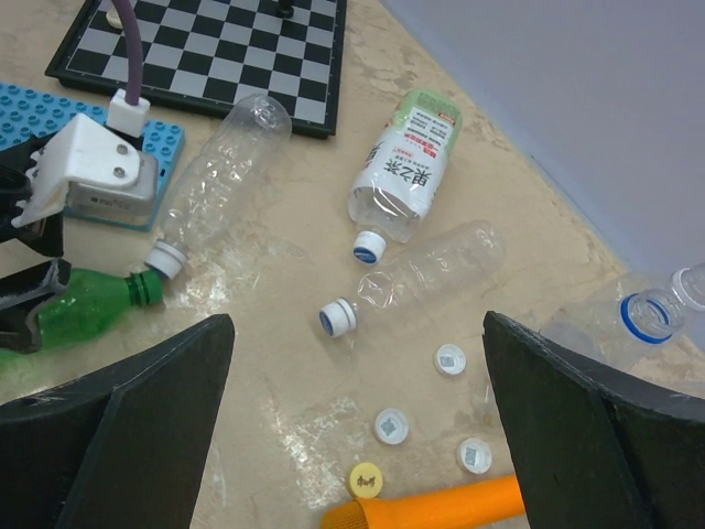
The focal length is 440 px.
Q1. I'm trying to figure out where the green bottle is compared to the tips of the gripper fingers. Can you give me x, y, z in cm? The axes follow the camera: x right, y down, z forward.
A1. [-21.2, 0.6, 19.7]

